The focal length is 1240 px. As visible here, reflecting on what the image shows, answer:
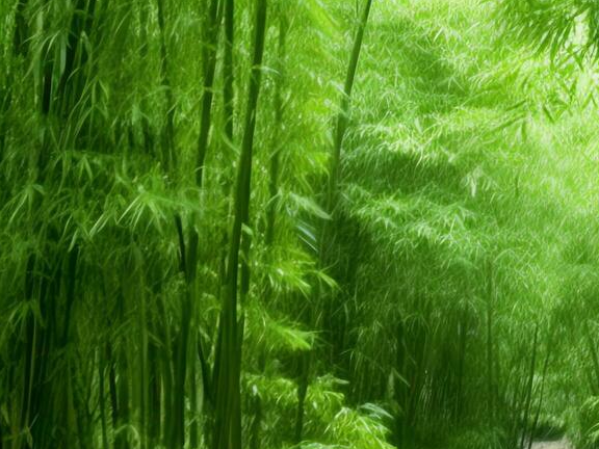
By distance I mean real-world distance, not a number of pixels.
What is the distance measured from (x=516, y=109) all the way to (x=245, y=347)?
1.14m

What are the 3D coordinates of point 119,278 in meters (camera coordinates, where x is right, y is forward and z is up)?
(-0.48, 3.43, -0.15)

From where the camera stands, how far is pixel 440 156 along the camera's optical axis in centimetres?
660

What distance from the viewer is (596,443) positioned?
9406 mm

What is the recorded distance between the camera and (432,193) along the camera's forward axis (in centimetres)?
684

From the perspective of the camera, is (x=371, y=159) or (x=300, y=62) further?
(x=371, y=159)

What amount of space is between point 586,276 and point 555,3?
4.99 metres

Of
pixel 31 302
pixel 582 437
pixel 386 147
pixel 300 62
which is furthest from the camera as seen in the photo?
pixel 582 437

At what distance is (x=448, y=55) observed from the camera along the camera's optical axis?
6.61 m

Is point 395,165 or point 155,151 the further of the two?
point 395,165

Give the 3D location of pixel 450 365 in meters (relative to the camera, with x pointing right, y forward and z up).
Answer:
(1.01, 8.19, -0.94)

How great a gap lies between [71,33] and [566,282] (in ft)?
17.2

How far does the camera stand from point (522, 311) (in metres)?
8.00

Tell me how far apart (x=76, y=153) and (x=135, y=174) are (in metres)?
0.17

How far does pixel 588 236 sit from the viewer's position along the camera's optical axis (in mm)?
7665

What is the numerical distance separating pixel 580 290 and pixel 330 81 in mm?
4456

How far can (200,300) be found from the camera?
11.9 feet

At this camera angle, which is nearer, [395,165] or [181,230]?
[181,230]

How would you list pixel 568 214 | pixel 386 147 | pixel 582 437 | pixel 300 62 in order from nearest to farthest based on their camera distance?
pixel 300 62 → pixel 386 147 → pixel 568 214 → pixel 582 437

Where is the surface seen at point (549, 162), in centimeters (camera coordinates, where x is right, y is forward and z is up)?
(149, 729, 37)

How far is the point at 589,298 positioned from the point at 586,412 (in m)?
1.38

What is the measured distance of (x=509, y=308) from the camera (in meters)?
7.92

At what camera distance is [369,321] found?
7038mm
